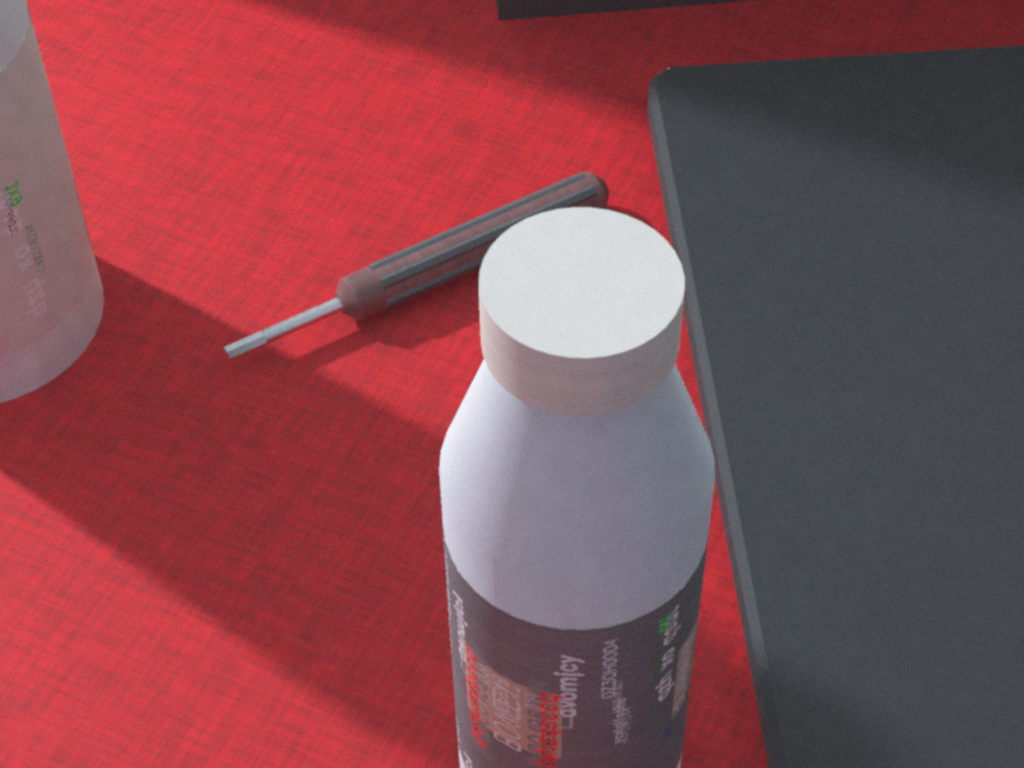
Does the bottle located at (576, 503) lie farther from the camera than the screwdriver located at (432, 260)? -> no
Along the viewing direction, how far away is the spot at pixel (458, 388)? Give it in metres. Roughly is fine. Answer in a sentence. -> Along the camera's viewing axis, the spot at pixel (458, 388) is 0.45 meters out.
Tell me how far it is between the bottle located at (576, 503) and the screwdriver located at (432, 260). Give it in metres. Roughly is fine. Answer in a sentence. -> A string stretched from the bottle located at (576, 503) to the screwdriver located at (432, 260) would measure 0.19 meters.
Find the distance between the spot at pixel (148, 471) and the spot at pixel (96, 194). Give it in metres. Roughly is fine. Answer in a sentence. -> Taking depth into account, the spot at pixel (148, 471) and the spot at pixel (96, 194) are 0.10 meters apart.
If I'm looking through this camera, how far away is the spot at pixel (176, 394)? Give it in metres. Roughly is fine. Answer in a sentence. -> From where the picture was taken, the spot at pixel (176, 394) is about 0.45 meters away.
How far does the camera sit from the spot at pixel (795, 683)? Give it in metres. Roughly is fine. Answer in a sentence. -> In this image, the depth of the spot at pixel (795, 683) is roughly 0.38 meters.
Q: distance between the spot at pixel (795, 683) and the spot at pixel (941, 428)? Give it in metres. Roughly is fine. Answer in a sentence. -> The estimated distance from the spot at pixel (941, 428) to the spot at pixel (795, 683) is 0.08 meters.
distance from camera to the spot at pixel (96, 194)? Give it in metres. Roughly is fine. Answer in a sentence. -> The spot at pixel (96, 194) lies at roughly 0.49 meters from the camera.
